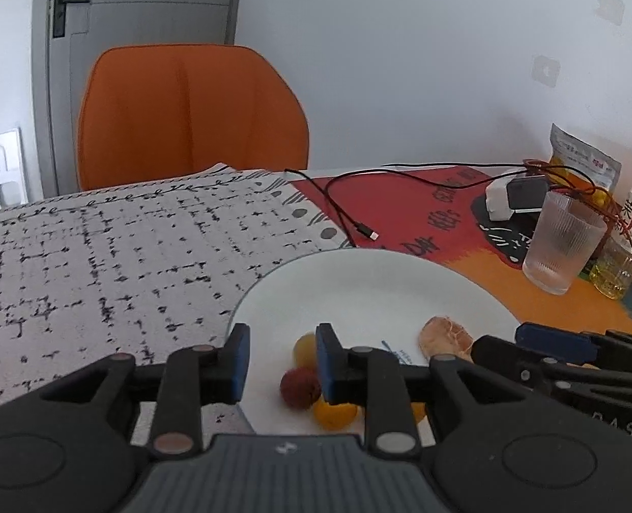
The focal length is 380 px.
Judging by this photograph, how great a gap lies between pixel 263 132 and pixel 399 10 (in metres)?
0.497

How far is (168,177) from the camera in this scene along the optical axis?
653mm

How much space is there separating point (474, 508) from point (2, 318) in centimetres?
30.3

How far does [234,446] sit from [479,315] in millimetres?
251

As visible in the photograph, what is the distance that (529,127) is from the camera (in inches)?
25.32

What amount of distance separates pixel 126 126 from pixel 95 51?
3.263ft

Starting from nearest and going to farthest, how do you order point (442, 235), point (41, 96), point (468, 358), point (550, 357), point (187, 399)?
point (187, 399) < point (550, 357) < point (468, 358) < point (442, 235) < point (41, 96)

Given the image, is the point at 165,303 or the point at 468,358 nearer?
the point at 468,358

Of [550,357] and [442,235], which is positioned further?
[442,235]

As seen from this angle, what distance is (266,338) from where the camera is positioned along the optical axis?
0.227 meters

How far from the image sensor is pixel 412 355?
0.847 ft

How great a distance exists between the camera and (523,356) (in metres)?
0.160

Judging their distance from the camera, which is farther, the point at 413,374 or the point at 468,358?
the point at 468,358

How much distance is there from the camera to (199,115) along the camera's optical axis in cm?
68.3

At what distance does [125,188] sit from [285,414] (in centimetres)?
34.4

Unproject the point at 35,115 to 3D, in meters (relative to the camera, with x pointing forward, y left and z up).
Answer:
(1.115, 1.095, 0.555)

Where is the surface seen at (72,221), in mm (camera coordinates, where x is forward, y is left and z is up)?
(329, 248, 34)

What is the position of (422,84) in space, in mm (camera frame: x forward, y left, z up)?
(826, -263, 411)

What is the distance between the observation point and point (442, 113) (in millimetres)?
803

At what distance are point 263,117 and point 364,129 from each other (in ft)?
1.253

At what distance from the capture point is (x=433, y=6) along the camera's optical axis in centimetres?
72.2

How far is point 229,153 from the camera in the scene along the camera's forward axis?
734 millimetres

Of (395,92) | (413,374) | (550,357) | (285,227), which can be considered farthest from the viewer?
(395,92)
